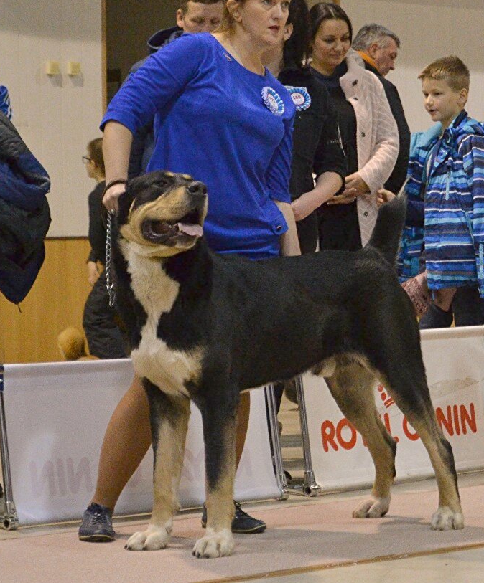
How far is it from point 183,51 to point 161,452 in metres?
1.26

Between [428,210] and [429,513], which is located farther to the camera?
[428,210]

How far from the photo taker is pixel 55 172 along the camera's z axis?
59.8 ft

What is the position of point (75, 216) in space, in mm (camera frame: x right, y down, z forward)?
(-1278, -577, 18377)

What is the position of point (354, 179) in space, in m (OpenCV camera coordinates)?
(0.54, -0.53, 11.43)

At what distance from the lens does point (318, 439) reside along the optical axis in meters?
9.66

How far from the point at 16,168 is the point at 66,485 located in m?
1.28

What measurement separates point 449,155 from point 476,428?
198 cm

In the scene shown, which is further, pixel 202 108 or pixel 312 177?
pixel 312 177

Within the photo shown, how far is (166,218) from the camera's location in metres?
6.93

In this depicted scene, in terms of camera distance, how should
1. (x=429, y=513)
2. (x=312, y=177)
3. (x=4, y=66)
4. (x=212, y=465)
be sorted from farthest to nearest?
(x=4, y=66), (x=312, y=177), (x=429, y=513), (x=212, y=465)

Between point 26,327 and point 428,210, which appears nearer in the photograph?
point 428,210

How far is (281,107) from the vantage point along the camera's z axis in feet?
26.2

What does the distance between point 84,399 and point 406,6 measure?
1279 centimetres

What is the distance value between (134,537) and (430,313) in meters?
5.26

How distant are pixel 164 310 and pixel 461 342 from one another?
3612mm

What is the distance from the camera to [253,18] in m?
7.73

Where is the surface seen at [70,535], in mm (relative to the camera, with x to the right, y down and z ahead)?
(-581, 825, 8126)

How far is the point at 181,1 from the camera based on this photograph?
35.2ft

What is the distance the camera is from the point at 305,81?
33.4 ft

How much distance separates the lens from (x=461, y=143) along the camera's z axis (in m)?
12.0

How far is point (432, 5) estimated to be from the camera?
21324 millimetres

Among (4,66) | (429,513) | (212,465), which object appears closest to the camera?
(212,465)
